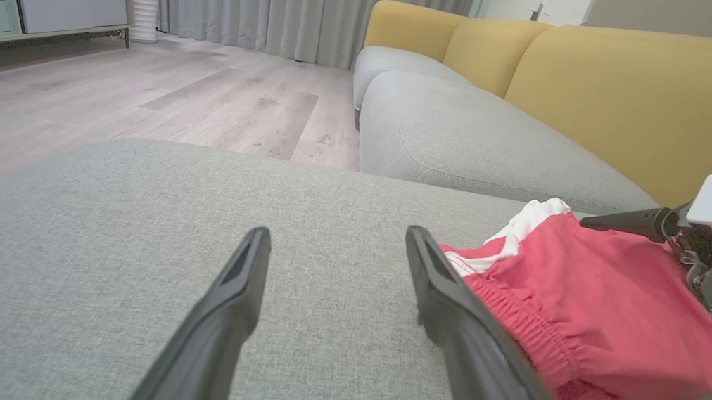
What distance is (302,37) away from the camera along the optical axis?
3.348 m

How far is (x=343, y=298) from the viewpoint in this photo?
22.1cm

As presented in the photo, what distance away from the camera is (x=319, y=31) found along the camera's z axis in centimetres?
335.0

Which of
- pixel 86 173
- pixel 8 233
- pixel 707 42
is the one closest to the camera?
pixel 8 233

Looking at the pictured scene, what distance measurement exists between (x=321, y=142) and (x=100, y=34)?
228.2 cm

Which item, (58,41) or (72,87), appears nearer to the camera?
(72,87)

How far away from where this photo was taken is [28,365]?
14.6 centimetres

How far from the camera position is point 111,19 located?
214.3cm

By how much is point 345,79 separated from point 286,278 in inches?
117.11

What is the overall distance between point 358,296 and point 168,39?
3.622 m

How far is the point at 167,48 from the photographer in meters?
2.654

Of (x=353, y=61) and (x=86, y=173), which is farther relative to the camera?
(x=353, y=61)

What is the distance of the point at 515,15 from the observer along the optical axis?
92.57 inches

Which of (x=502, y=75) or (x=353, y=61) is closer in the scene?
(x=502, y=75)

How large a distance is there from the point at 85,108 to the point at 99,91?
26.1 centimetres

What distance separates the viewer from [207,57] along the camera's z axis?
8.828 ft

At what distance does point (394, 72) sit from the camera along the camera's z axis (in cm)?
148.0

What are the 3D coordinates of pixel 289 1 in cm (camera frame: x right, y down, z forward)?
(-62.2, -185.4, 320.6)

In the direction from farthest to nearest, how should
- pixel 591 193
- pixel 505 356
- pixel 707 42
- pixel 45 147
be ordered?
1. pixel 45 147
2. pixel 707 42
3. pixel 591 193
4. pixel 505 356

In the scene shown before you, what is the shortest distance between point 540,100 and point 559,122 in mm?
183

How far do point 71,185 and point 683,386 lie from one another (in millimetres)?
446

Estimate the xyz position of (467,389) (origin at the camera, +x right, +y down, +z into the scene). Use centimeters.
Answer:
(2.2, 3.7, 6.7)

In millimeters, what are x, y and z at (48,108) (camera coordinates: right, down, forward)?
(-1200, -360, 1251)
